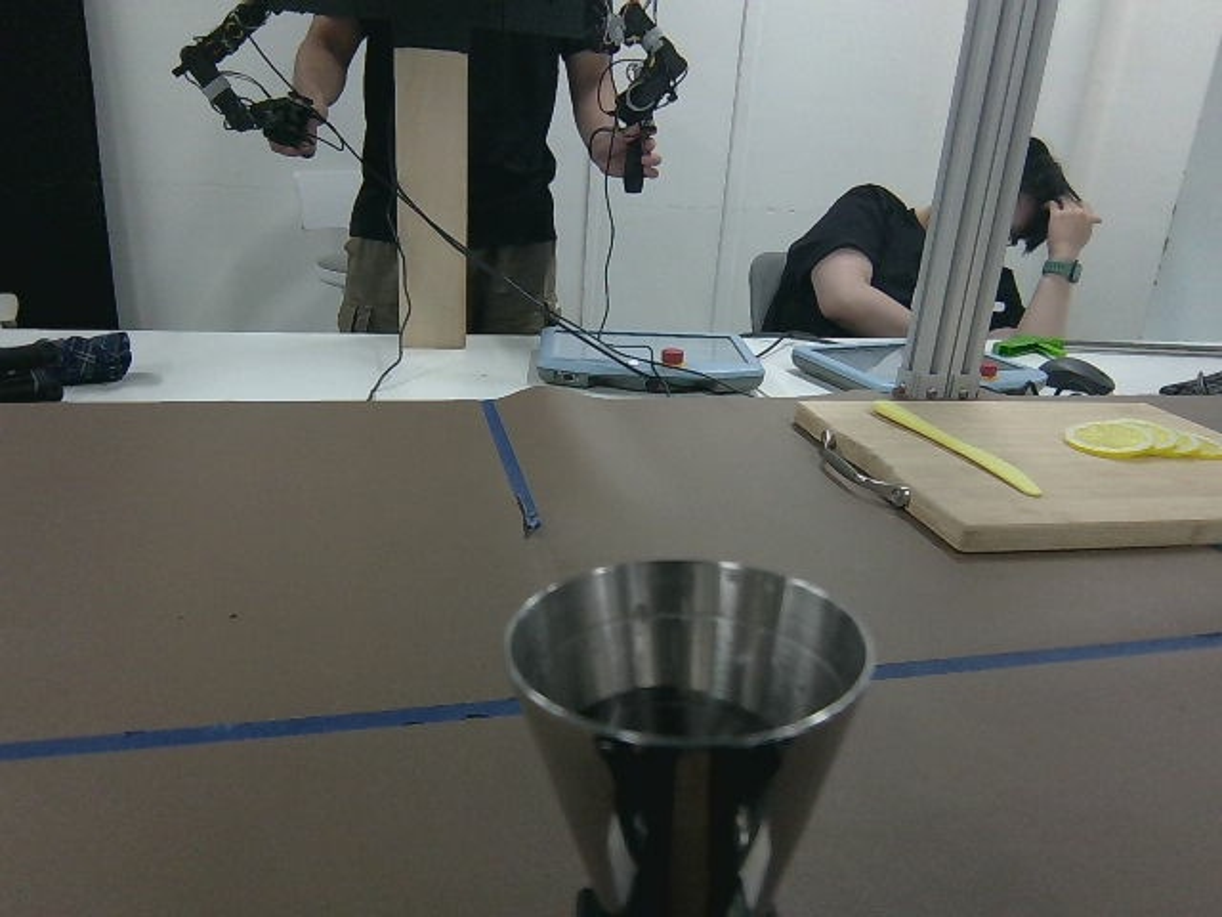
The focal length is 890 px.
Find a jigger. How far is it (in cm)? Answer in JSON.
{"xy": [690, 688], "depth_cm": 20.9}
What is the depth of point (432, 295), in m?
1.251
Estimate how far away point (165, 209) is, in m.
2.254
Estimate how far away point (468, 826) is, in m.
0.282
